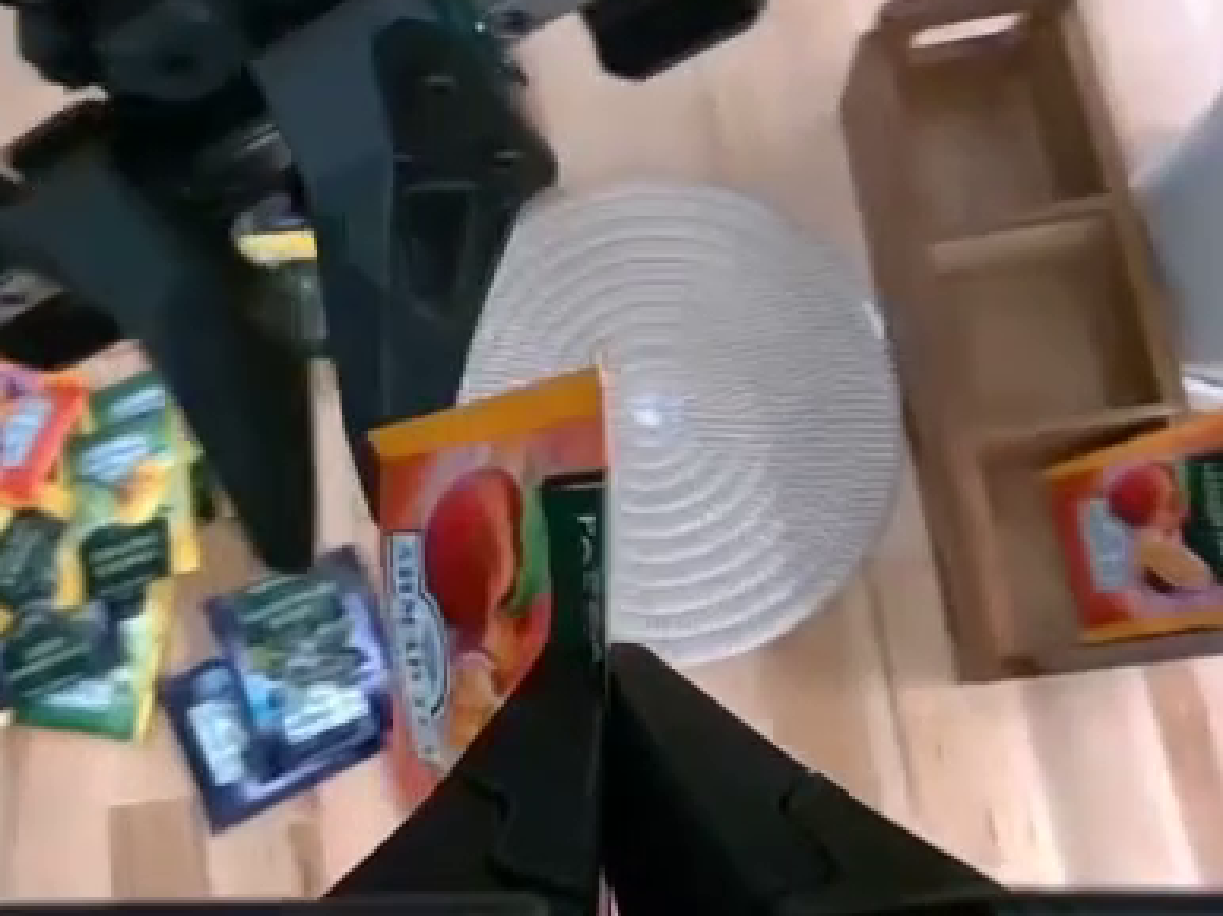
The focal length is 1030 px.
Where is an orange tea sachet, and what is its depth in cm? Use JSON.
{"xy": [492, 568], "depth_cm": 11.8}
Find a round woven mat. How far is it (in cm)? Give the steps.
Location: (701, 410)
Edge pixels: (566, 192), (829, 596)
Size in pixels = sqrt((829 - 566)**2 + (596 - 192)**2) = 482 px
True size ~ 19.7 cm
Distance from the camera = focal length * true size / size in pixels = 1030 * 19.7 / 482 = 42.1 cm
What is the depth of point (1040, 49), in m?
0.381
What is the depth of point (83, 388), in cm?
44.4
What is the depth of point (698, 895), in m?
0.068
